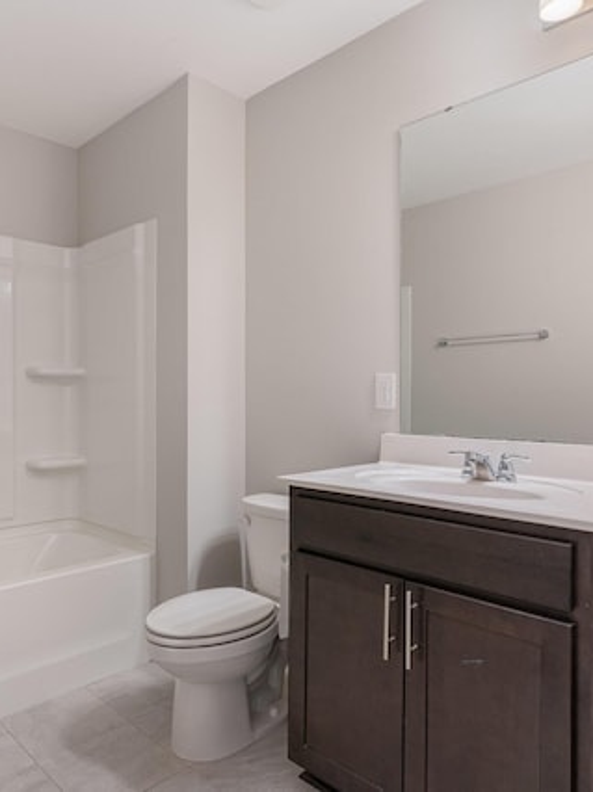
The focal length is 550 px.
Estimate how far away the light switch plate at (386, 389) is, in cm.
203.1
